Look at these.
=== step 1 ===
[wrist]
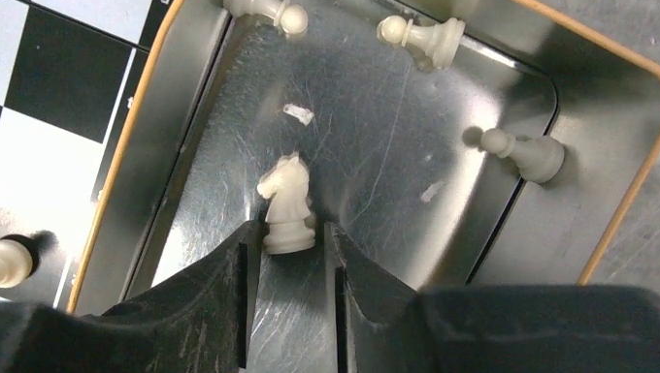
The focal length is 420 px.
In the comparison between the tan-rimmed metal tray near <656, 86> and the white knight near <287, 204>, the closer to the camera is the tan-rimmed metal tray.
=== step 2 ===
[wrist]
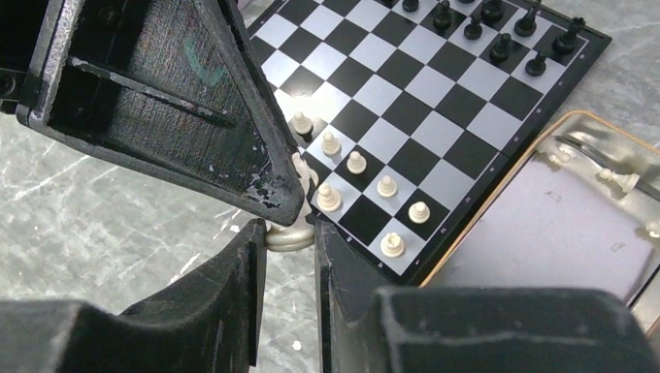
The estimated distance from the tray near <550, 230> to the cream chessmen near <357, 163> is 6.2 inches.
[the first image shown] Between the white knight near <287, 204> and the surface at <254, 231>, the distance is 0.6 inches.
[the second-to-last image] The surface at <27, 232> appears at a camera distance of 5.2 inches.
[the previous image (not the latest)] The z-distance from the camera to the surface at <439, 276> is 6.3 inches.
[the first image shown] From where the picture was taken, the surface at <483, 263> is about 6.2 inches away.
